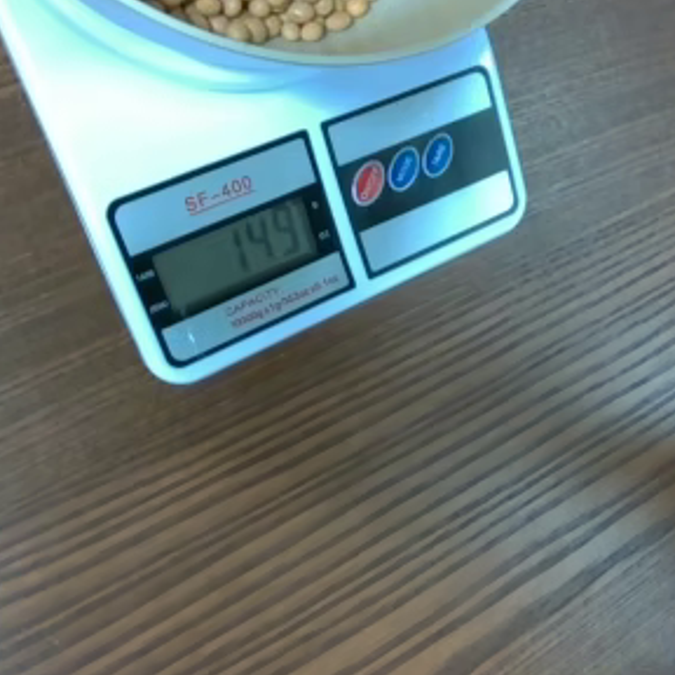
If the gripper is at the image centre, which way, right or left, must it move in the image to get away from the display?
right
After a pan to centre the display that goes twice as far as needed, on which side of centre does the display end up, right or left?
right
